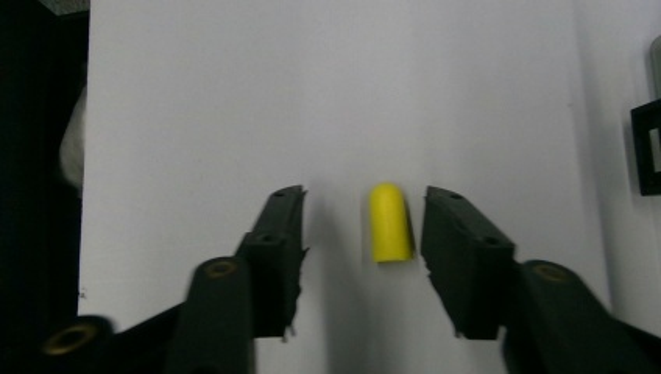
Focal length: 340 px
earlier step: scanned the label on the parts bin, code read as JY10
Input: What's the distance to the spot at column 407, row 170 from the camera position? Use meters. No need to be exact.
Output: 0.11
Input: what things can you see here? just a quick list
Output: small yellow round-ended piece, black gripper fingers, white surface, black frame-like part at the right edge
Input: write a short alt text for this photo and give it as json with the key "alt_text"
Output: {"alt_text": "a small yellow round-ended piece on a white surface between two black gripper fingers"}
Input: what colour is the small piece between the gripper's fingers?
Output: yellow
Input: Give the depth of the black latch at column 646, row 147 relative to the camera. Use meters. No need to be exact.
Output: 0.10
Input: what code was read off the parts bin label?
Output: JY10
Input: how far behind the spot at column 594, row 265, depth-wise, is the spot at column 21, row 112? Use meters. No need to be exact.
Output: 0.07
